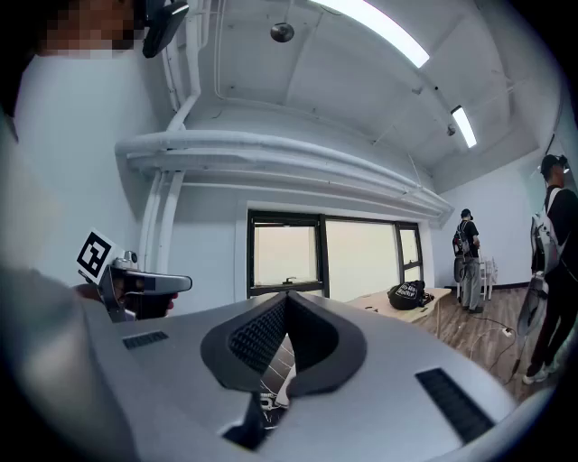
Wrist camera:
- What's the distance to the spot at pixel [189, 302] from the camera position? Reply in plain English.
- I'd estimate 0.90 metres.
- Is the spot at pixel [319, 169] further away from the camera than the spot at pixel [413, 182]? (yes/no)
- No.
- How far off is the spot at pixel [413, 182] from the spot at pixel [189, 302]? Reply in plain English.
- It comes to 2.74 metres.
